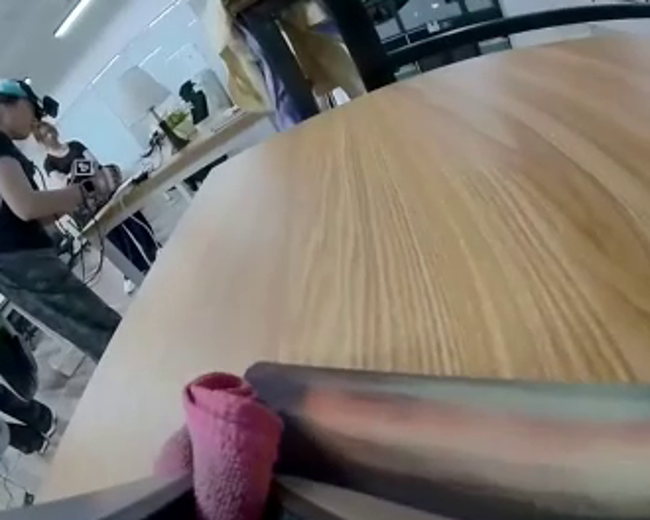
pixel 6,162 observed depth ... 633 mm.
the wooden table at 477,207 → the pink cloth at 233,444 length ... 186 mm.
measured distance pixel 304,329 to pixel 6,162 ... 1199 mm.
